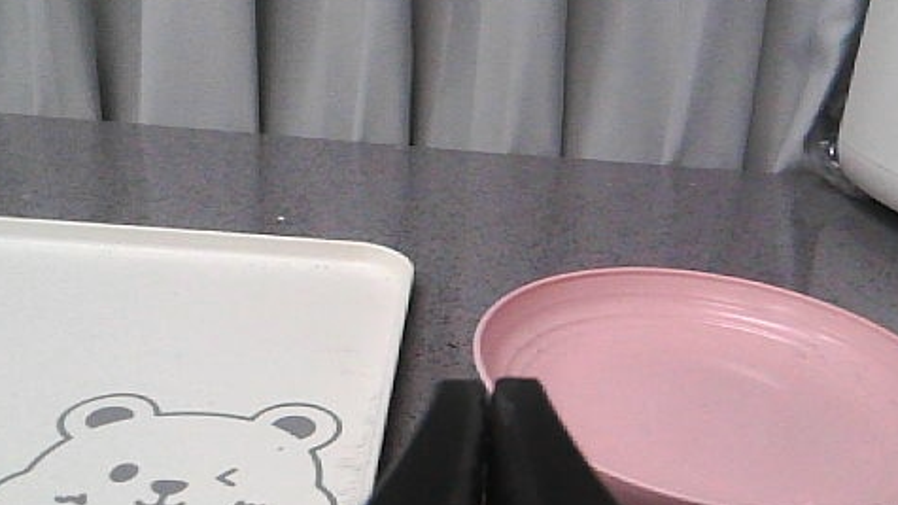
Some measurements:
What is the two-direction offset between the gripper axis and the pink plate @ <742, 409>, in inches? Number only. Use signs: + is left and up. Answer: (-4.3, -5.8)
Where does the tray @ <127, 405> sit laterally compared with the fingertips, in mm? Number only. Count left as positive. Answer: 139
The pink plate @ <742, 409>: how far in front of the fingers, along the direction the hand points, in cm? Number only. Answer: 23.6
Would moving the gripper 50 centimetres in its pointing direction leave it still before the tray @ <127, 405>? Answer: no
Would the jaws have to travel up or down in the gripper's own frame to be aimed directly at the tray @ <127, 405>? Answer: down
